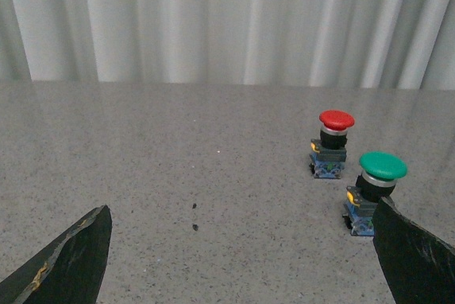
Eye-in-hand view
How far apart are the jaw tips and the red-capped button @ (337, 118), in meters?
0.290 m
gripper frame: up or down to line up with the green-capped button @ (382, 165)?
Down
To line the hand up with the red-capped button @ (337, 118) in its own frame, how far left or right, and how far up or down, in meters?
Right 0.137 m, down 0.081 m
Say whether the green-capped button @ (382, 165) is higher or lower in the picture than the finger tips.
Higher
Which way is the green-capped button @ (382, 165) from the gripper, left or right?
Right
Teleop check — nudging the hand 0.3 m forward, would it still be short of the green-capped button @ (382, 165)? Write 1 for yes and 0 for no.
0
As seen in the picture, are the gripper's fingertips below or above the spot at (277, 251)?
Above
